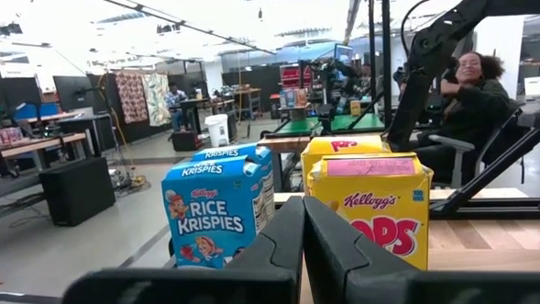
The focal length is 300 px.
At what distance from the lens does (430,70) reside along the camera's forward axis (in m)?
0.548

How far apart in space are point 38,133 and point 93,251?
1.765 meters

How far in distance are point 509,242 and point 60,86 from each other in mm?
4680

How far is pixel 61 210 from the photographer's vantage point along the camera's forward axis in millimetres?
3141

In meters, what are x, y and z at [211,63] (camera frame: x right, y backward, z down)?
(-1.095, -5.614, -1.643)

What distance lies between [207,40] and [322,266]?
18.770 ft

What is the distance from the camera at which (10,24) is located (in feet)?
14.757

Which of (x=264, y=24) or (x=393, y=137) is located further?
(x=264, y=24)

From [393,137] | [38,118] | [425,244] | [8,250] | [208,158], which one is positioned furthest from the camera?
[38,118]

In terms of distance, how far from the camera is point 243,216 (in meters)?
0.230

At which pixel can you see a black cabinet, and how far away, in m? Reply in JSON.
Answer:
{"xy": [77, 188], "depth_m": 3.189}

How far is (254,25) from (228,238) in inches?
214.81

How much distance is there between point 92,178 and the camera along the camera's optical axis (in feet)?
11.030

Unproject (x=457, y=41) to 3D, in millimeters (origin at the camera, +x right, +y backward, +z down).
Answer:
(334, -521, -196)

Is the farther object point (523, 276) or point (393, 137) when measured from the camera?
point (393, 137)

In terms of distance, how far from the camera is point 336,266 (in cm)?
6.5

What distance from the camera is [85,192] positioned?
10.770 feet

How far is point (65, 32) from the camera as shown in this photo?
485.0 cm
